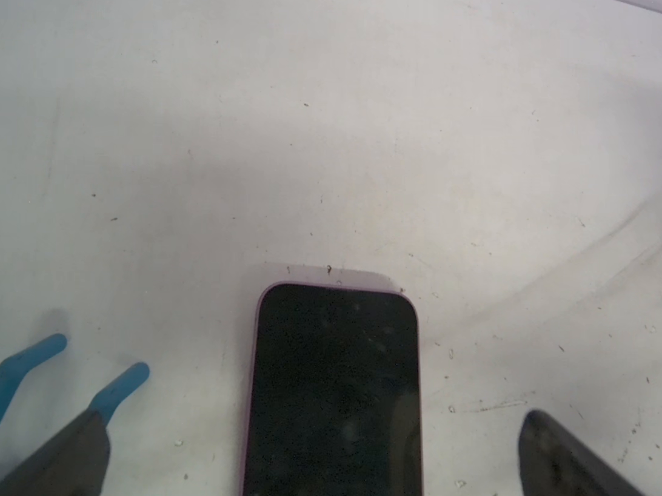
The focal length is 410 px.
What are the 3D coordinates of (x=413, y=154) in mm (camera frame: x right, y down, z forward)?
(44, -48, 219)

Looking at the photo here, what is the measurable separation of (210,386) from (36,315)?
7.2 centimetres

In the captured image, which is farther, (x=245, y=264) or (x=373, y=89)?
(x=373, y=89)

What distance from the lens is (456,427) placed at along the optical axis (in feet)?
0.625

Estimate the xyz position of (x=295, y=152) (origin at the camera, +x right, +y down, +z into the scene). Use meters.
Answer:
(-0.018, -0.046, 0.202)

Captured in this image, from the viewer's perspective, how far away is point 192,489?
0.160 m

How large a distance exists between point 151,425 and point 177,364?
0.022 m

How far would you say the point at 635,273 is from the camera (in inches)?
9.33

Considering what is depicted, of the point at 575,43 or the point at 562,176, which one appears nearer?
the point at 562,176

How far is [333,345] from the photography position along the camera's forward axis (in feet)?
0.574

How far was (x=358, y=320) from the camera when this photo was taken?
180 mm

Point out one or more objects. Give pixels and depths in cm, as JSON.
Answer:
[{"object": "pink-edged phone", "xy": [331, 430], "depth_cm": 16.8}]

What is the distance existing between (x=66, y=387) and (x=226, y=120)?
12.5cm

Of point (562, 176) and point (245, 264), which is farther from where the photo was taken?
point (562, 176)

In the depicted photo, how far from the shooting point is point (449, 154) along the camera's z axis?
22.6 centimetres

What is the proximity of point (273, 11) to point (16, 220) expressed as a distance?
0.161 m

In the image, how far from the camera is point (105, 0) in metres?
0.196

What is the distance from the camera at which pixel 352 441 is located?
0.169 meters
